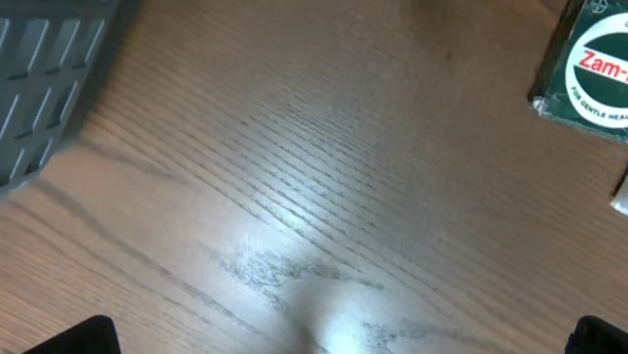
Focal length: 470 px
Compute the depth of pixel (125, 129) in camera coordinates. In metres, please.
roughly 0.306 m
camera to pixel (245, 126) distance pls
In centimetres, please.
roughly 29.1 cm
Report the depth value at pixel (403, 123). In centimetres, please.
roughly 27.2 cm
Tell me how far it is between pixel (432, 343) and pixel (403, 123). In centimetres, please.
roughly 14.8 cm
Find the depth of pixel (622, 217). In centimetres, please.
roughly 26.1 cm
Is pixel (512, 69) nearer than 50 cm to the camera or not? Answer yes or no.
yes
